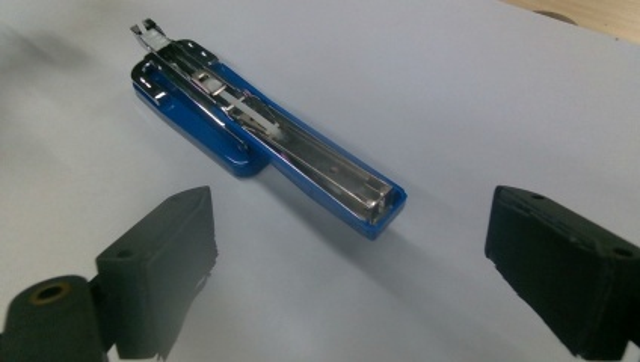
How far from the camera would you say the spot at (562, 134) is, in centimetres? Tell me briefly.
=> Relative to the camera, the spot at (562, 134) sits at a depth of 18.5 centimetres.
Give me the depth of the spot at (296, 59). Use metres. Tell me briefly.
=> The camera sees the spot at (296, 59) at a depth of 0.243 metres.
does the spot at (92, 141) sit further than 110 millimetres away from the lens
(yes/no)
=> Yes.
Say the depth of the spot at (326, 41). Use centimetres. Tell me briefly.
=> In camera coordinates, the spot at (326, 41) has a depth of 25.1 centimetres.
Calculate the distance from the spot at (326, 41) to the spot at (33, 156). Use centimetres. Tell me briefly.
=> The real-world distance between the spot at (326, 41) and the spot at (33, 156) is approximately 21.8 centimetres.
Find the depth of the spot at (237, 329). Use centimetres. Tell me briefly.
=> Along the camera's viewing axis, the spot at (237, 329) is 14.6 centimetres out.
